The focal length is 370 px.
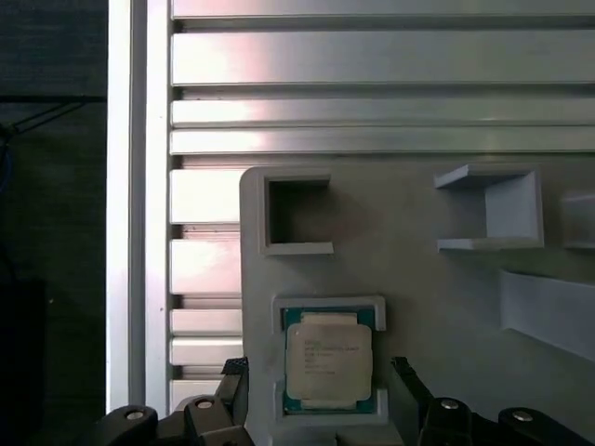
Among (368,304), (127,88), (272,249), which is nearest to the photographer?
(272,249)

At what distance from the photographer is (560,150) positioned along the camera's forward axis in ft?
0.68

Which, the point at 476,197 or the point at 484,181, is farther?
the point at 476,197

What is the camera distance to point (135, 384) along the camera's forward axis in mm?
209

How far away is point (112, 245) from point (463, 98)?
8.59 inches

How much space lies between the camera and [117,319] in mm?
209

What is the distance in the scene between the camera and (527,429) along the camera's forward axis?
0.10 m

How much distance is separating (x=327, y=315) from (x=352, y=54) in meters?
0.15

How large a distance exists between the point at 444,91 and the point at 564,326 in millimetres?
136

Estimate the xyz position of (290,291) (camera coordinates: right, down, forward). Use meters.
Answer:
(-0.003, 0.035, 0.201)

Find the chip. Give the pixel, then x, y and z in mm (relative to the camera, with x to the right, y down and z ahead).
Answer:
(321, 389), at (13, 82, 185)

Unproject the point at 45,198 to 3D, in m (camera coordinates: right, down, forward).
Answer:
(-0.734, -0.083, 1.070)

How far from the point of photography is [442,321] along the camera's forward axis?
0.20m

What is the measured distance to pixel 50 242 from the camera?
3.485ft

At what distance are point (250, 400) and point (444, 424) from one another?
12.8cm

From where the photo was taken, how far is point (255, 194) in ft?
0.67

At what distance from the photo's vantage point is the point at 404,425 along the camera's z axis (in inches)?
4.80

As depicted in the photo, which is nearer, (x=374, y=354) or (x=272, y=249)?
(x=272, y=249)
